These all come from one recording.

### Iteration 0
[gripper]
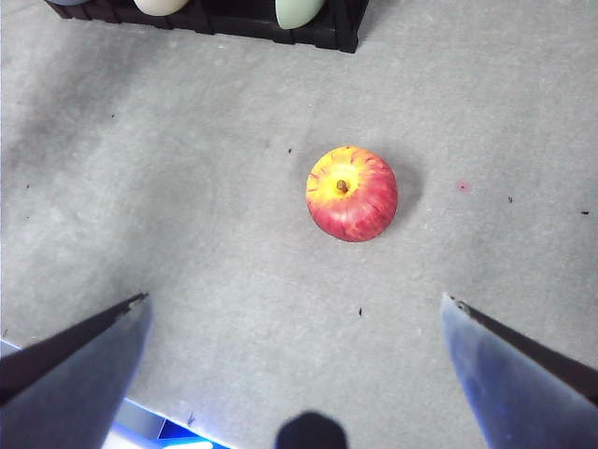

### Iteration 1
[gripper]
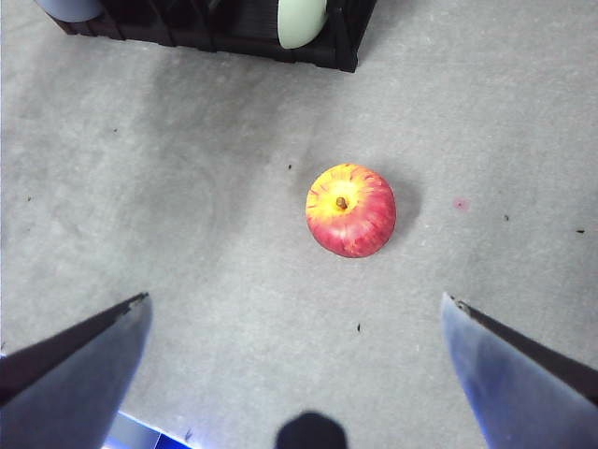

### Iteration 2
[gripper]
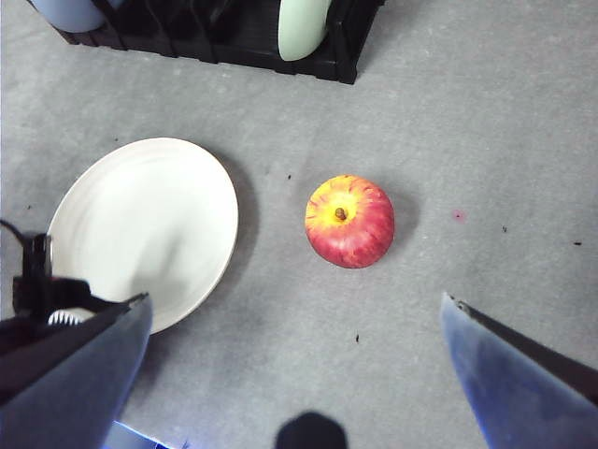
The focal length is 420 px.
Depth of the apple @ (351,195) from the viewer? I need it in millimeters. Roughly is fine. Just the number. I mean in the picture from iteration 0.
307

